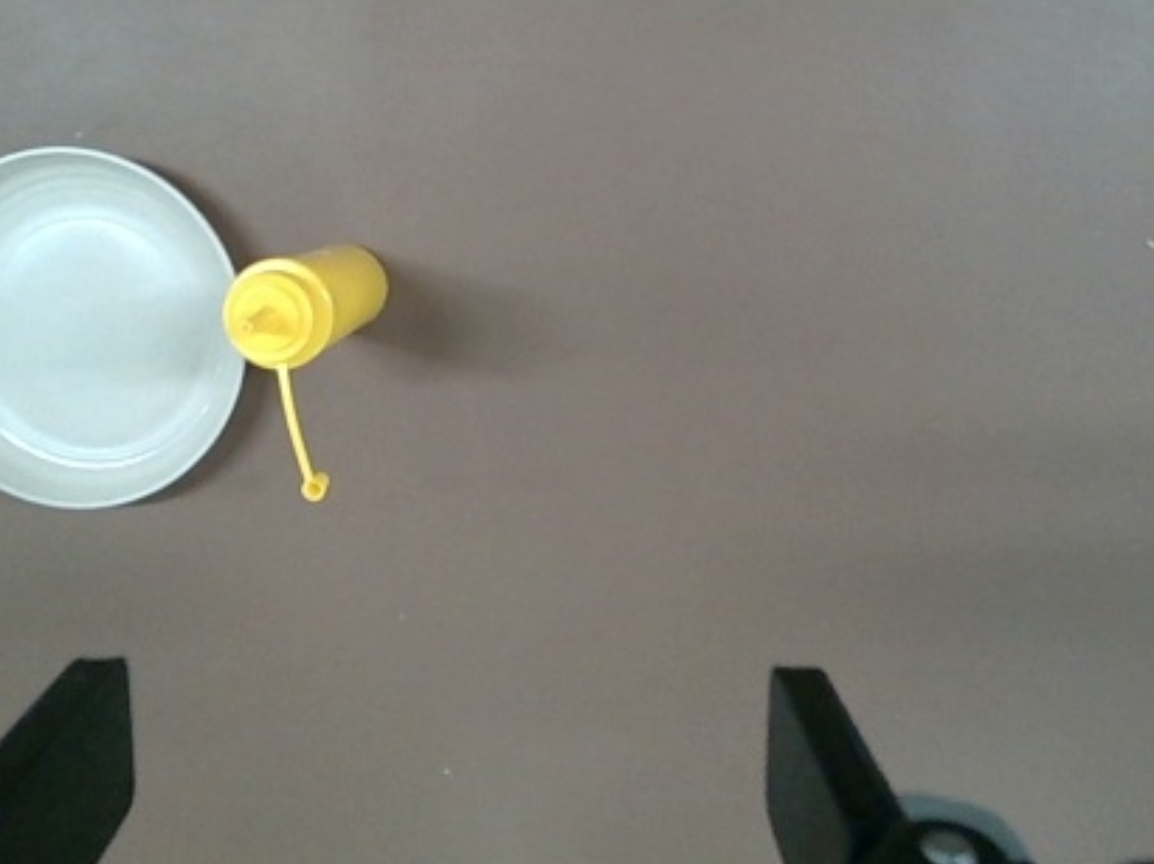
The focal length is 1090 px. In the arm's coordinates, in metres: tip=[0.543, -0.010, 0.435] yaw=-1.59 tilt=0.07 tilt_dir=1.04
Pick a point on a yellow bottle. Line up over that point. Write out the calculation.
Yellow bottle: at (294, 305)
Where the gripper would land: (554, 340)
Offset right in the picture: about -0.104 m
Offset up in the picture: about 0.033 m
Picture right, in the arm's axes = (cos(yaw), sin(yaw)) = (cos(-1.59), sin(-1.59)) = (-0.019, -1.000)
Picture up, in the arm's axes = (-sin(yaw), cos(yaw)) = (1.000, -0.019)
Move = offset right * picture right + offset up * picture up = -0.104 * (-0.019, -1.000) + 0.033 * (1.000, -0.019) = (0.035, 0.103) m
Goal = tip + move = (0.543, -0.010) + (0.035, 0.103) = (0.578, 0.093) m
Distance to move = sqrt(0.035^2 + 0.103^2) = 0.109 m
Lined up already (within 0.02 m)? 0.109 >= 0.02, so no
